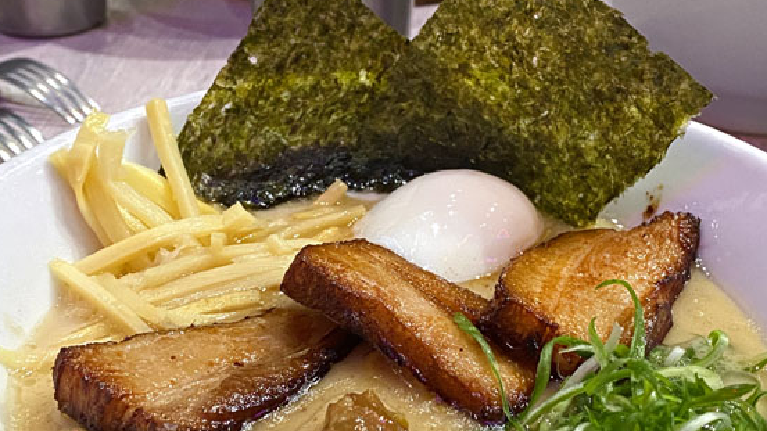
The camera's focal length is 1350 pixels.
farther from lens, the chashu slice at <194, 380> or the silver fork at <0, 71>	The silver fork
